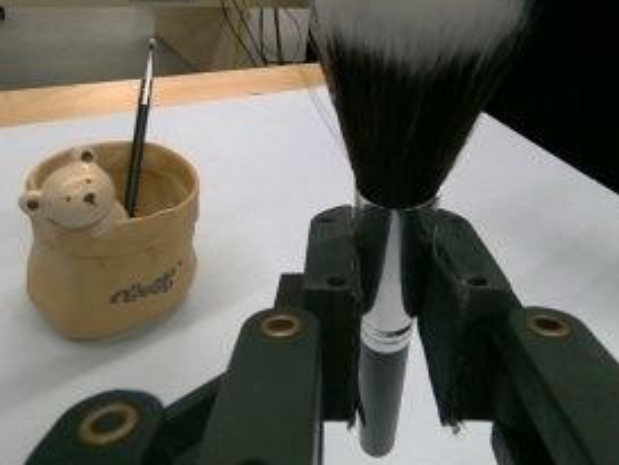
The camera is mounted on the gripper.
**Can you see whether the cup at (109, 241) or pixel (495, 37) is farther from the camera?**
cup at (109, 241)

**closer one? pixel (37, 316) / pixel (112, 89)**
pixel (37, 316)

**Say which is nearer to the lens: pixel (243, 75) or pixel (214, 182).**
pixel (214, 182)

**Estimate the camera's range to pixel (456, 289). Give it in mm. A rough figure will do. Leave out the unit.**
78

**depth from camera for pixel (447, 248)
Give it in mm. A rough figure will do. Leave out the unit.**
88

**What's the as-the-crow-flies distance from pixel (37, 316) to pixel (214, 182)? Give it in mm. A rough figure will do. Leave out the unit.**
163

